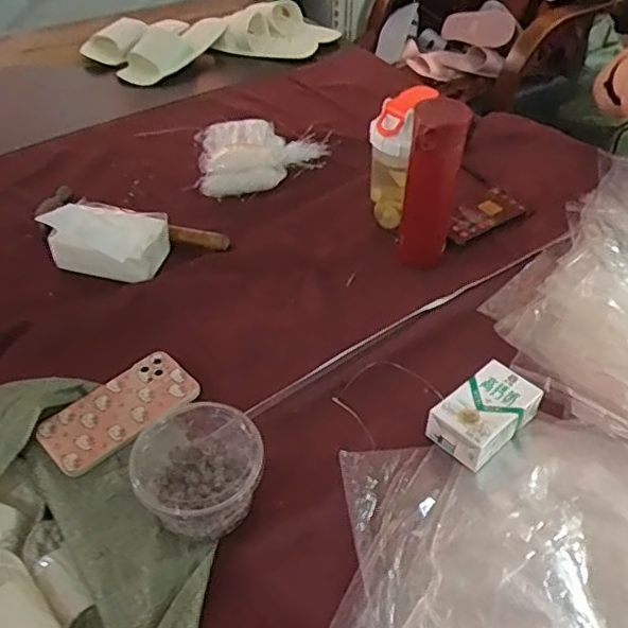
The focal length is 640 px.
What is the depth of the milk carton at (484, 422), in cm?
66.5
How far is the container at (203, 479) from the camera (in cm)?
58.8
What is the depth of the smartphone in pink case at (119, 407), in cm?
68.6
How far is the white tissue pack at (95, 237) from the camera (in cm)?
86.7
